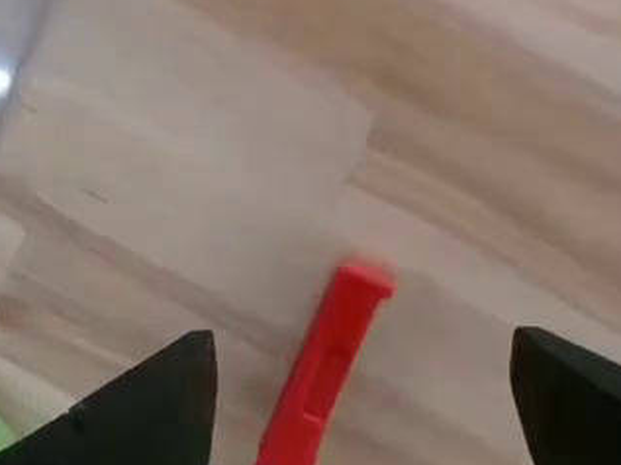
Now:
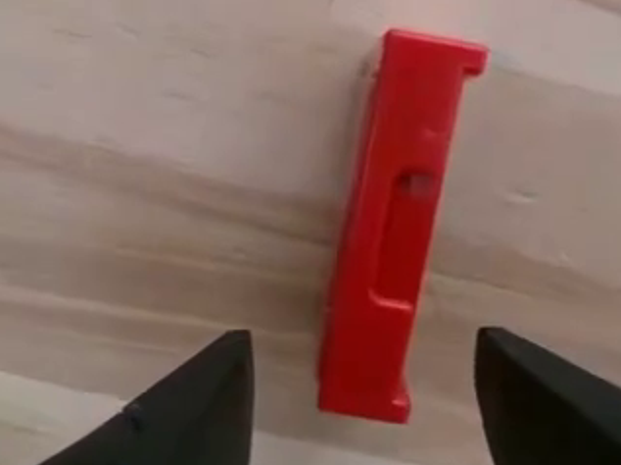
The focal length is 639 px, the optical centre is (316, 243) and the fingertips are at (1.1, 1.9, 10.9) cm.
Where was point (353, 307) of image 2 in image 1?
[289, 412]
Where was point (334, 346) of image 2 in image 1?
[272, 431]
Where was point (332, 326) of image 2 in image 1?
[274, 419]
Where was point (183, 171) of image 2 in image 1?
[215, 299]
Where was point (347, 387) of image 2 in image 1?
[275, 459]
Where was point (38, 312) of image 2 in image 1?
[99, 361]
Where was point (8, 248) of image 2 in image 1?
[92, 316]
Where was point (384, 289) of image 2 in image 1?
[308, 408]
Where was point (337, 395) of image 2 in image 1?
[268, 462]
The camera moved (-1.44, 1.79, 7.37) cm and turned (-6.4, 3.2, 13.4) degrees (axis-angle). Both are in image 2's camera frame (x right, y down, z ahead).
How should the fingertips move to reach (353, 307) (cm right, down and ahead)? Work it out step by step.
Same point in image 1: (289, 412)
Lens distortion: small
With the camera's turn undone = (289, 412) rotated by (6.4, -3.2, -13.4) degrees = (285, 344)
Disparity in x = 285 - 353 = -68 px
Pixels from centre = 285 - 316 = -31 px
Depth = (focal length · move right - pixels from centre · move ahead) / disparity = (639 · (-1.44) - (-31) · 7.37) / (-68) = (-920.16 - (-228.47)) / (-68) = -691.69 / (-68) = 10.2 cm
Right of the camera = (x - centre x) · depth / focal length = (353 - 316) · 10.2 / 639 = 0.6 cm
Down from the camera = (y - centre y) · depth / focal length = (307 - 243) · 10.2 / 639 = 1.0 cm
From the fingertips = (right, down, depth) - fingertips = (0.6, 1.0, 10.2) - (1.1, 1.9, 10.9) = (-0.5, -0.9, -0.7) cm
Between the fingers? maybe
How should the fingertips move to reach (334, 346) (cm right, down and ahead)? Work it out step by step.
Same point in image 1: (272, 431)
Lens distortion: small
With the camera's turn undone = (272, 431) rotated by (6.4, -3.2, -13.4) degrees = (274, 366)
Disparity in x = 274 - 334 = -60 px
Pixels from centre = 274 - 316 = -42 px
Depth = (focal length · move right - pixels from centre · move ahead) / disparity = (639 · (-1.44) - (-42) · 7.37) / (-60) = (-920.16 - (-309.54)) / (-60) = -610.62 / (-60) = 10.2 cm
Right of the camera = (x - centre x) · depth / focal length = (334 - 316) · 10.2 / 639 = 0.3 cm
Down from the camera = (y - centre y) · depth / focal length = (346 - 243) · 10.2 / 639 = 1.6 cm
From the fingertips = (right, down, depth) - fingertips = (0.3, 1.6, 10.2) - (1.1, 1.9, 10.9) = (-0.8, -0.3, -0.7) cm
Between the fingers? yes
